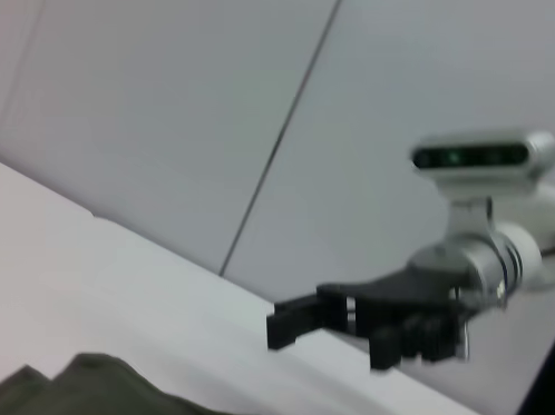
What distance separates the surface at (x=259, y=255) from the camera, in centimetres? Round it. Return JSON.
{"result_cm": 85}
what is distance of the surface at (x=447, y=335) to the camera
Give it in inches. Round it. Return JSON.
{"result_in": 17}
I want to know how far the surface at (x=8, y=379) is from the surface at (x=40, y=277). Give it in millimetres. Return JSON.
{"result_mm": 187}
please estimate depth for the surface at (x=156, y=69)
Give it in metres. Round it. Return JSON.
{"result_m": 0.85}
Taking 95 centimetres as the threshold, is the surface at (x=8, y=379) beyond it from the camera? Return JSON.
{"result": false}
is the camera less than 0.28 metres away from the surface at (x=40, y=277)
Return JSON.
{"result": false}
